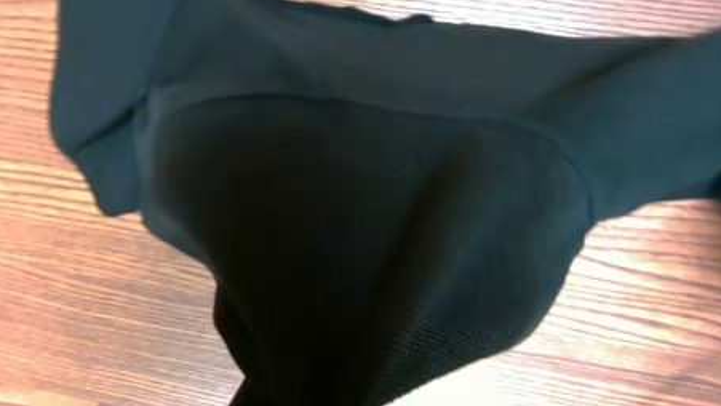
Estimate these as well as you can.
Compute the depth of the point at (269,382) in camera coordinates. In millimeters, please. Number only.

75

Range to the point at (352,18) (millimeters)? Number only.

341

depth from camera for the point at (405,45)
In millimeters, please. Number only.

339

What's the depth to the point at (424,72) (millimeters)? Number only.

335

What is the Euclidean distance between the point at (491,53) and the point at (678,229) (millimeters)? Number only.

165

Give me the range from the camera to the point at (678,229). In millimeters, please. Number only.

356

What's the depth of the point at (491,53) in this frame (millimeters)? Number only.

340

Less than 190 millimetres between the lens and the point at (147,291)? Answer yes or no.

no

